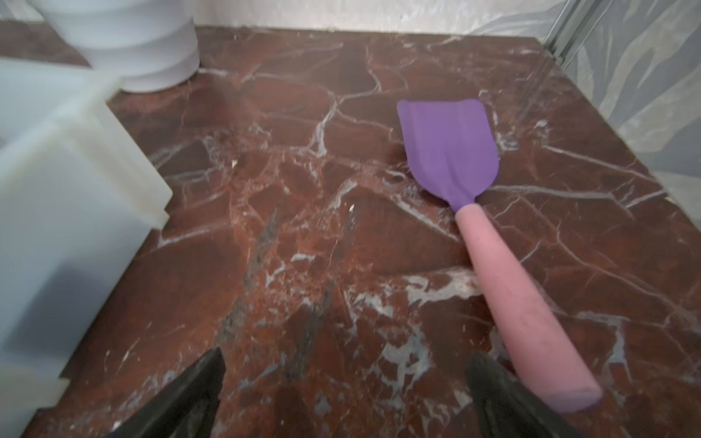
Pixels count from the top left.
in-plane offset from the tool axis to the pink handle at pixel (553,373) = Right 8.6 centimetres / down 0.8 centimetres.
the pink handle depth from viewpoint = 9.8 centimetres.
